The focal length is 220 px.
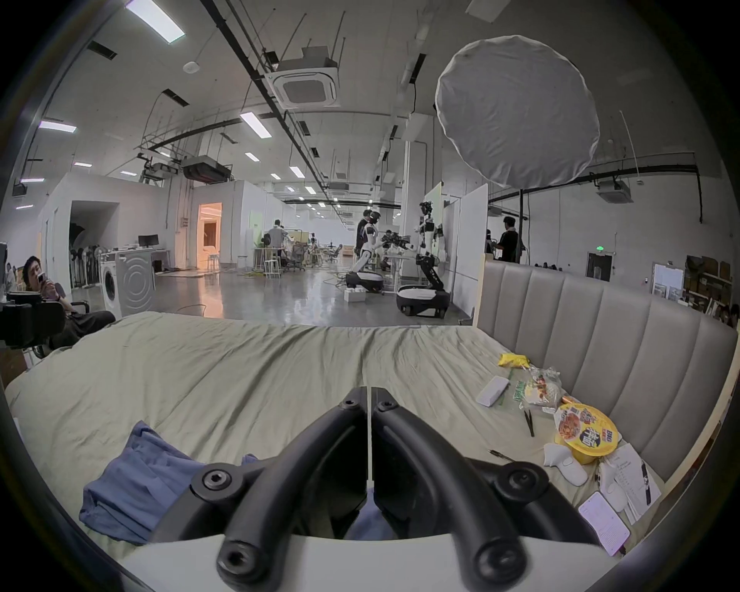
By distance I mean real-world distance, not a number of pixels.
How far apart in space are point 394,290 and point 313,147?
5.906m

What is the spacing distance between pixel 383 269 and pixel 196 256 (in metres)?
6.047

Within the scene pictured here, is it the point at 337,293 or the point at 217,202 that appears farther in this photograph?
the point at 217,202

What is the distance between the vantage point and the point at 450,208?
3655mm

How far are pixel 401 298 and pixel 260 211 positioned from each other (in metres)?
6.335

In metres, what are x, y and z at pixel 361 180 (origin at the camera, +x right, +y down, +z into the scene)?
(-0.309, -4.214, 7.267)

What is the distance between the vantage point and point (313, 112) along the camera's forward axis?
4.869 metres

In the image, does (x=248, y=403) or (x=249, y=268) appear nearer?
(x=248, y=403)

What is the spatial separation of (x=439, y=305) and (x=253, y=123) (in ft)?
16.140

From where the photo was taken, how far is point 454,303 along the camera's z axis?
3316 millimetres

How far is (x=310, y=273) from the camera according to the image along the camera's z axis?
6.002m

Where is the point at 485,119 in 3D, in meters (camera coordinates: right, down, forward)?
(0.556, -0.849, 0.726)

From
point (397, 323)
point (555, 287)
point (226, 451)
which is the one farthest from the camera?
point (397, 323)

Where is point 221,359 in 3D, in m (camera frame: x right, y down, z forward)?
(-0.485, 0.204, 0.588)

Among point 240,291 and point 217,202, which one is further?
point 217,202

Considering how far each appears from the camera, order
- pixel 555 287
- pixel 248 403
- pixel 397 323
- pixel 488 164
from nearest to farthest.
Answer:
pixel 248 403 → pixel 555 287 → pixel 488 164 → pixel 397 323

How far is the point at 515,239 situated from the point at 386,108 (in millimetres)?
4700

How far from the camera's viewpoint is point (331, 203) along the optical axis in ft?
22.380

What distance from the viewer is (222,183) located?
18.116ft

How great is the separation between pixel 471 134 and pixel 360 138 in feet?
21.673

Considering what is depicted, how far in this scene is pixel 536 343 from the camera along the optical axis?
62.5 centimetres

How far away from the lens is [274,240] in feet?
18.611

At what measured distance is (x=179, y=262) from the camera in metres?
5.242
